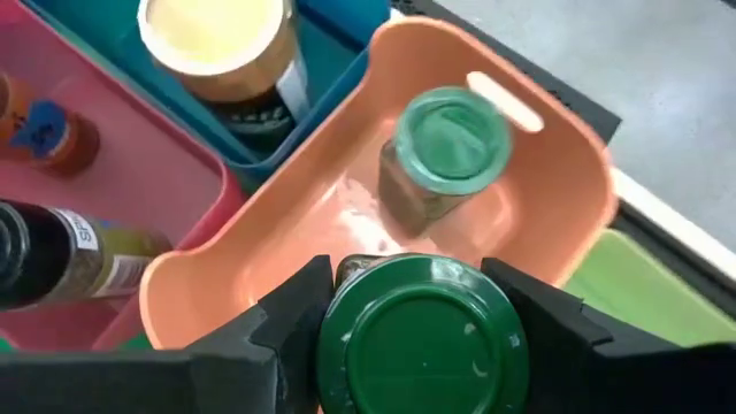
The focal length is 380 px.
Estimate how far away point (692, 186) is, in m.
1.089
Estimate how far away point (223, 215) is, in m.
0.192
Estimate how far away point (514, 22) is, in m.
1.210
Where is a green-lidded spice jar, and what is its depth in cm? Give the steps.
Pixel: (416, 337)
Edge pixels: (320, 334), (523, 334)
Apparent span = 523 - 320 = 203 px
Physical span: about 4.1 cm
Distance = focal length * physical span / apparent span = 380 * 4.1 / 203 = 7.7 cm
